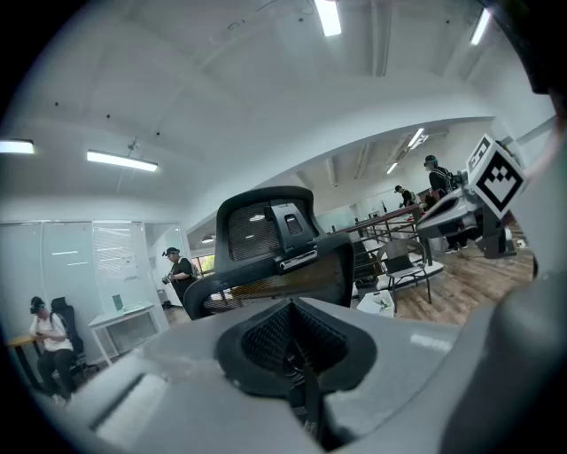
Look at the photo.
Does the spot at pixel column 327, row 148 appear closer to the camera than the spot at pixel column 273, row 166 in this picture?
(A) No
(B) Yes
(B)
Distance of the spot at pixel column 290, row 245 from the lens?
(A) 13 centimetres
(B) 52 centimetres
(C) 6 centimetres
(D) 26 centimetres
(D)
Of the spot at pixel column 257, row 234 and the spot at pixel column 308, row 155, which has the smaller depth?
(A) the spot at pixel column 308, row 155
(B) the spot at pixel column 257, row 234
(B)
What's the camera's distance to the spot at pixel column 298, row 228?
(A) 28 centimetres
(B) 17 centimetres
(A)
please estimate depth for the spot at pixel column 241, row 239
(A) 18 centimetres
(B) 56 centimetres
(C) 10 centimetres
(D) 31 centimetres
(D)
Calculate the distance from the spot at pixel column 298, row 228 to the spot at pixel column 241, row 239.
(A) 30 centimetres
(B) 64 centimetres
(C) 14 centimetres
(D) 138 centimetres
(C)
